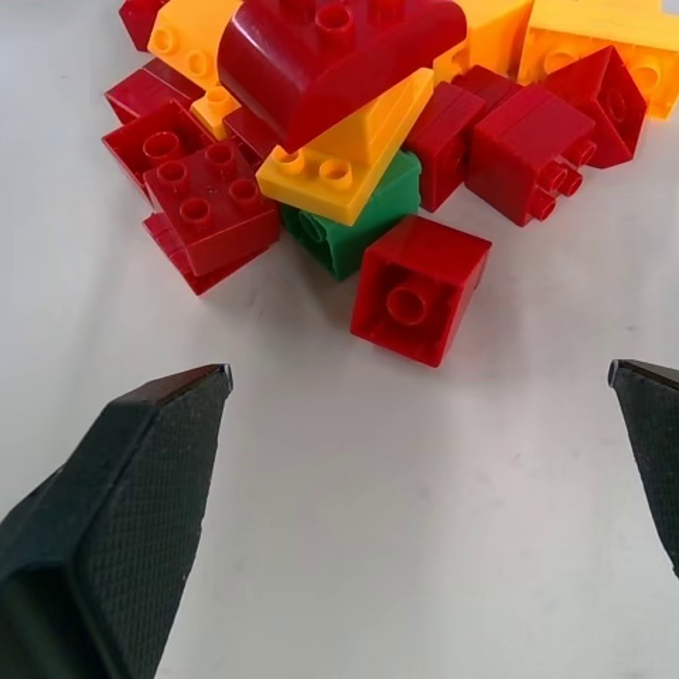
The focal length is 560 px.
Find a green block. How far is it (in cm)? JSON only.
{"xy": [338, 246], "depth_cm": 16.7}
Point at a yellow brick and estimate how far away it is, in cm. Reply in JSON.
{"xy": [326, 184], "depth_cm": 14.2}
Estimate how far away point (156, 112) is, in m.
0.182
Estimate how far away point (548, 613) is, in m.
0.147
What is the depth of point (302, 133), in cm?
11.3
